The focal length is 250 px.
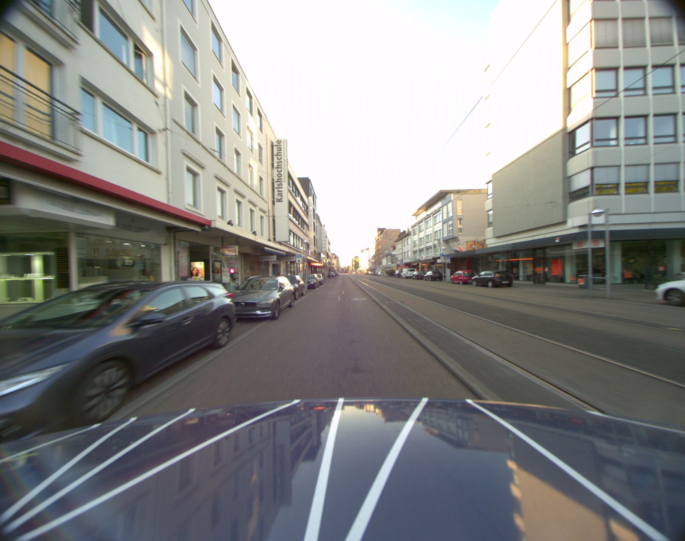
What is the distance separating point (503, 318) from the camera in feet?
25.3

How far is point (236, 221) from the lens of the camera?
15772 mm

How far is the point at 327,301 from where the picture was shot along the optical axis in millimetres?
13923

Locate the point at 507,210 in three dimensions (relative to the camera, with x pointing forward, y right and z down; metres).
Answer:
(24.57, 16.26, -5.84)

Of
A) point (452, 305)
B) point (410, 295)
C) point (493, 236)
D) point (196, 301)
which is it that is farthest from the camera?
point (493, 236)

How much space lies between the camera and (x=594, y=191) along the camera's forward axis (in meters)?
20.7

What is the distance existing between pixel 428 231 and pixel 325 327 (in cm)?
4576

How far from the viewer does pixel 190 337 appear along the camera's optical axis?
13.5 feet

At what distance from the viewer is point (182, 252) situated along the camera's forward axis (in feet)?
34.5

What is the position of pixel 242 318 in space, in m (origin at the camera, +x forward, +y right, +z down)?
(7.61, -3.09, 1.47)

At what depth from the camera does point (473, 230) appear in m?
36.7

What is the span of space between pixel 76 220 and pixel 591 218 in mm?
23209

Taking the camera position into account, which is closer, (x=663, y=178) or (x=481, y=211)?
(x=663, y=178)

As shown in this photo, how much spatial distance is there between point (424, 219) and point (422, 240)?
18.4 feet

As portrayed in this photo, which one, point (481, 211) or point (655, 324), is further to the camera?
point (481, 211)

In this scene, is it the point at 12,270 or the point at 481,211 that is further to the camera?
the point at 481,211

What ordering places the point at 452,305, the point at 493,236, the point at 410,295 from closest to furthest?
the point at 452,305, the point at 410,295, the point at 493,236

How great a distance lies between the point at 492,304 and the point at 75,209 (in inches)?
532

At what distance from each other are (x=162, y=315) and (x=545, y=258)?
25974 millimetres

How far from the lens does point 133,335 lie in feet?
9.96

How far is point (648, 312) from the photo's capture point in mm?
8970

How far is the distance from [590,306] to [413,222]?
50131 mm

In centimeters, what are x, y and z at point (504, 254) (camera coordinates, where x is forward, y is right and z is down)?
(2648, 1720, -172)
